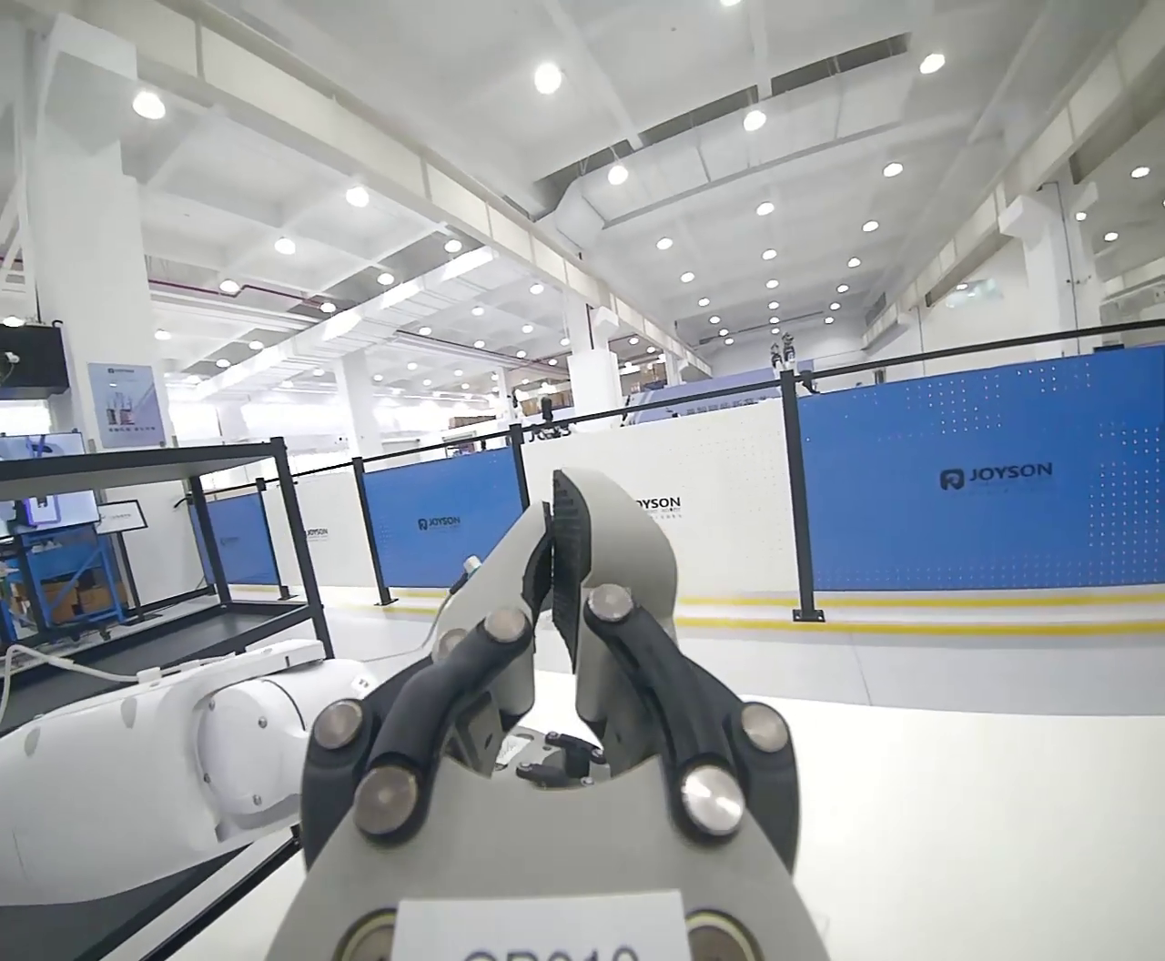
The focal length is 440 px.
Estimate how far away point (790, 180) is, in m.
3.82
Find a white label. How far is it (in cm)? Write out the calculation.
Position in the image: (612, 925)
Endpoints: (396, 925), (684, 925)
Span in the image = 684 - 396 = 288 px
True span ≈ 3.2 cm
Distance = focal length × true span / span in the image = 440 × 3.2 / 288 = 4.9 cm
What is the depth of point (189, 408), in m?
4.85
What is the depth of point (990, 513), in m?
1.69
